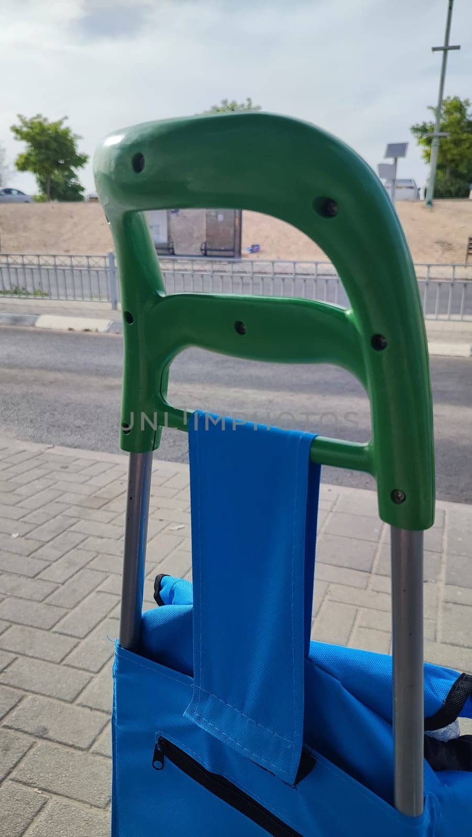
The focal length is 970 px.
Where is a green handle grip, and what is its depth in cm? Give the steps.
Position in the image: (329, 220)
Opposite edges: (141, 126), (432, 518)
Apparent size = √((432 - 141)² + (518 - 126)²) = 488 px
Actual size ≈ 25.2 cm
Depth = focal length · actual size / apparent size = 970 · 25.2 / 488 = 50.1 cm
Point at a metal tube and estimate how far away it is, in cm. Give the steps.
Position in the image: (408, 669)
Opposite edges: (403, 529), (410, 815)
Apparent size = √((410 - 403)² + (815 - 529)²) = 286 px
Actual size ≈ 15.9 cm
Depth = focal length · actual size / apparent size = 970 · 15.9 / 286 = 53.9 cm
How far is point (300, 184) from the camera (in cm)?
47.8
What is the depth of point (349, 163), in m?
0.467
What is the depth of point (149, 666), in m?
0.680
